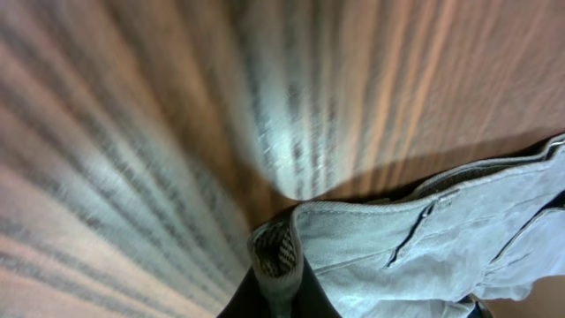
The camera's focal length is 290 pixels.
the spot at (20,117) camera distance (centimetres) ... 3.9
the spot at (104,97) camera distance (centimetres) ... 4.1
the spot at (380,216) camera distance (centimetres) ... 10.2
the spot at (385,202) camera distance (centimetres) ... 10.0
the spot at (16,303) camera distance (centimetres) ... 6.9
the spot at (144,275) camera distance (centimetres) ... 8.1
